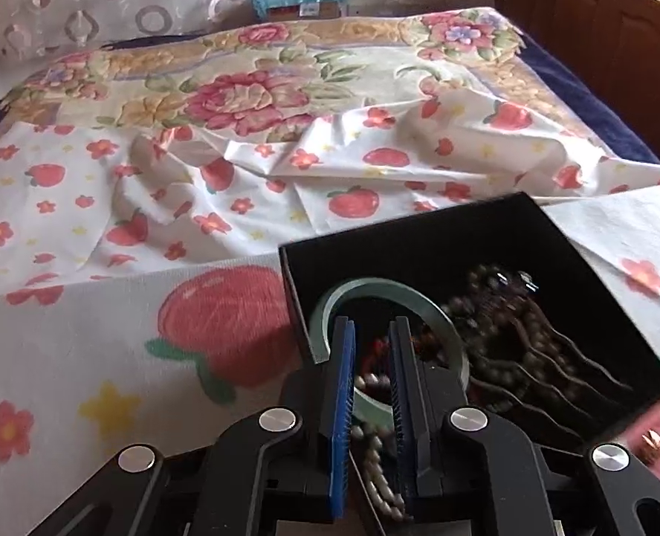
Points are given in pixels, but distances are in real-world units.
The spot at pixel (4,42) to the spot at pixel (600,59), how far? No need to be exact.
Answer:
approx. 97 inches
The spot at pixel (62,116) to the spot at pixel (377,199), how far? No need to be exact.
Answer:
approx. 28 inches
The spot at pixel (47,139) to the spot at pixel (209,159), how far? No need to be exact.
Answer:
approx. 15 inches
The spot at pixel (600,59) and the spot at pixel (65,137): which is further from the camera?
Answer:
the spot at pixel (600,59)
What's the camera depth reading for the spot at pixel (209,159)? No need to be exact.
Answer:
approx. 29 inches
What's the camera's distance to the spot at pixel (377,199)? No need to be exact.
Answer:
approx. 27 inches
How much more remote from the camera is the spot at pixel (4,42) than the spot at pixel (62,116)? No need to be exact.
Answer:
approx. 24 inches
